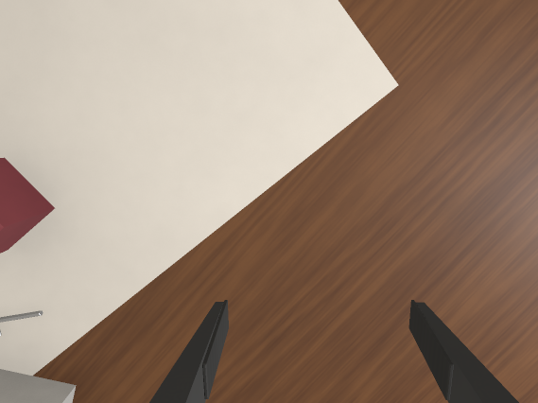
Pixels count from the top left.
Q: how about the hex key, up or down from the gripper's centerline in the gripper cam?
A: Down.
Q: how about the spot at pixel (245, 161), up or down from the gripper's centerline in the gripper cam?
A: Up.
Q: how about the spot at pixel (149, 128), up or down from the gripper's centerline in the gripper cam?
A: Up.
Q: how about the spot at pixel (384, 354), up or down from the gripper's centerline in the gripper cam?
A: Down.
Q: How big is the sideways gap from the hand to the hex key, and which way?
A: Left: 23.5 centimetres.
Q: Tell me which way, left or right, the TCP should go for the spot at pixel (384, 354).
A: Right.
